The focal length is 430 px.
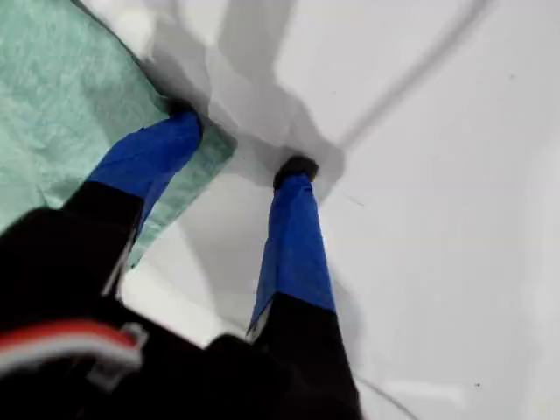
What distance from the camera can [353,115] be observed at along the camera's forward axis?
0.471 feet

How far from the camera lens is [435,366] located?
19.8cm

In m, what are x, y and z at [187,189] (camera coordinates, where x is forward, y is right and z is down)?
(0.176, -0.037, -0.009)

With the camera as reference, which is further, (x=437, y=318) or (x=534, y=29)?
(x=437, y=318)

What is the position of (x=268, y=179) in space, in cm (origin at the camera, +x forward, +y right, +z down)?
(17.0, -0.4, -1.2)

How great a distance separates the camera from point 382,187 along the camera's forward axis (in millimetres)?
155

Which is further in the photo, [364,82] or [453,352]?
[453,352]

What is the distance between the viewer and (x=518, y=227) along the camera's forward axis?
147mm

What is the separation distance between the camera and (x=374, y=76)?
0.438ft

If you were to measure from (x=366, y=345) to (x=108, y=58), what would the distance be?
0.164 m

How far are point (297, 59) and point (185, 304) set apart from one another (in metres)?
0.152

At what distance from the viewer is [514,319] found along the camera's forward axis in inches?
6.66

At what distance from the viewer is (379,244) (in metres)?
0.169

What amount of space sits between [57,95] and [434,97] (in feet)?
0.448

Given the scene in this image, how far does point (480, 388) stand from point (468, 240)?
0.085 metres

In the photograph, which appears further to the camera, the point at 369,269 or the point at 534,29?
the point at 369,269

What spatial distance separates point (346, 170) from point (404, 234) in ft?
0.112

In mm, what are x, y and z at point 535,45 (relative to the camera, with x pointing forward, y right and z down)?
(116, 69, -44)

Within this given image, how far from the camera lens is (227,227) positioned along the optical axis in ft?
0.630

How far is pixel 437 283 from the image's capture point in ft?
0.559

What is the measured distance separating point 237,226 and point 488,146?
10.4 centimetres
